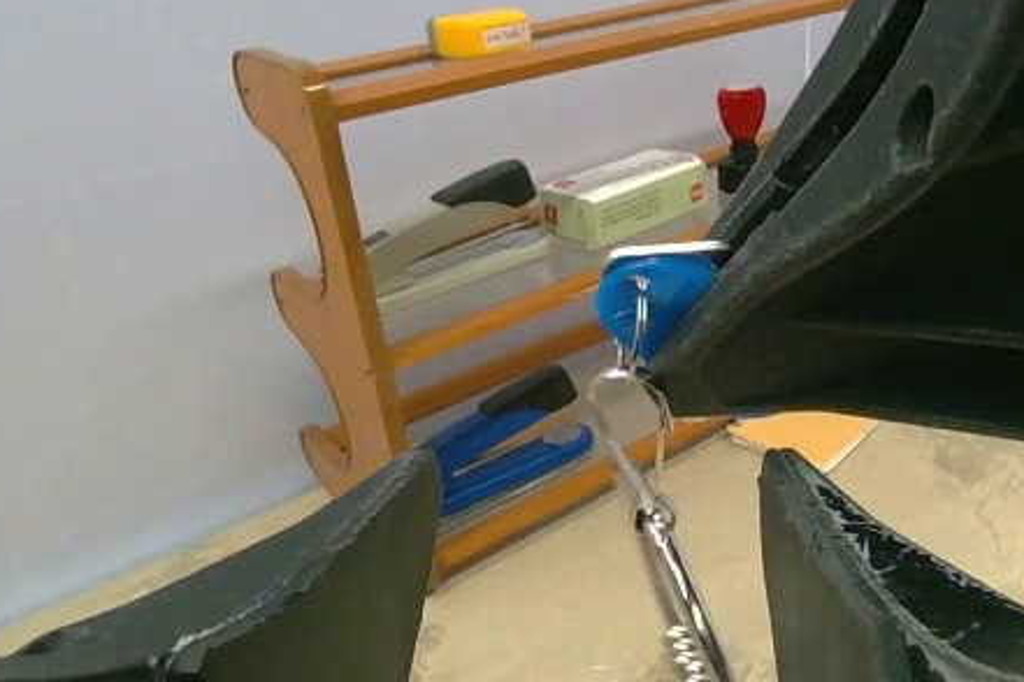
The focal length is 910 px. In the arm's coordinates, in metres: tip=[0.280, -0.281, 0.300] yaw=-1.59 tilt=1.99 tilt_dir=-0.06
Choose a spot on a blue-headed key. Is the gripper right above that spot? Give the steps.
Blue-headed key: at (644, 302)
Going straight down, the gripper lands: below the image
Gap right in the image: about 0.010 m
Gap up in the image: about 0.006 m
Image right, in the arm's axes = (cos(yaw), sin(yaw)) = (cos(-1.59), sin(-1.59)) = (-0.019, -1.000)
Image up, in the arm's axes = (-sin(yaw), cos(yaw)) = (1.000, -0.019)
Move = gap right * image right + gap up * image up = 0.010 * (-0.019, -1.000) + 0.006 * (1.000, -0.019) = (0.006, -0.010) m
Target = tip + move = (0.280, -0.281) + (0.006, -0.010) = (0.286, -0.291) m
Distance to move = sqrt(0.006^2 + (-0.010)^2) = 0.012 m
Lined up (within 0.02 m)? 0.012 < 0.02, so yes
